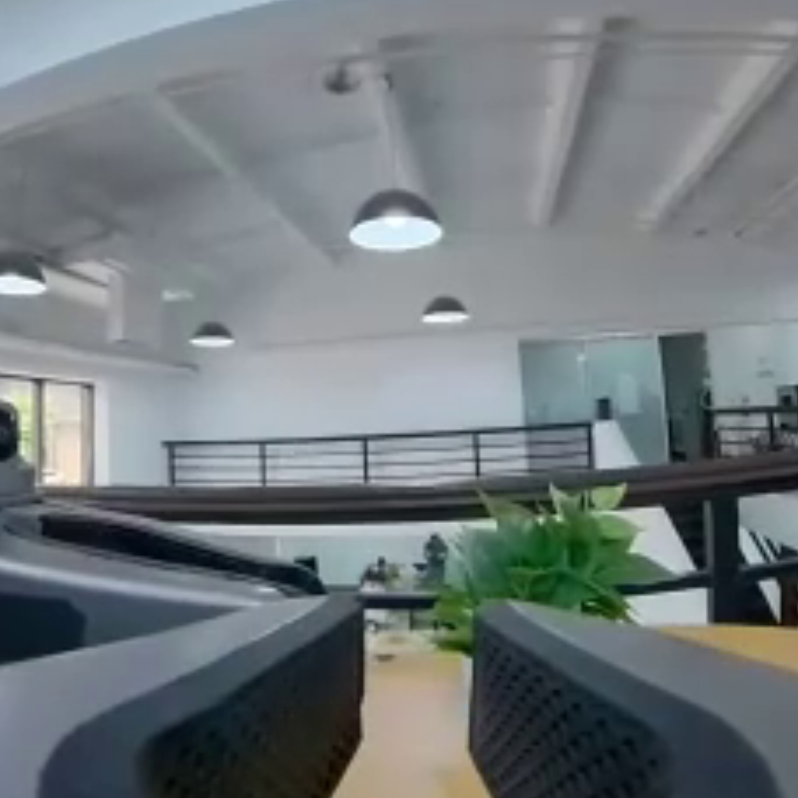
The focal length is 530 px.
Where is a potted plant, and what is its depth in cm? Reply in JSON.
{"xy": [568, 558], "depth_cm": 51.0}
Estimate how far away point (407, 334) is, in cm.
620.8
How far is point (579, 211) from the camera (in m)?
5.601
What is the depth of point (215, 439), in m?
6.414
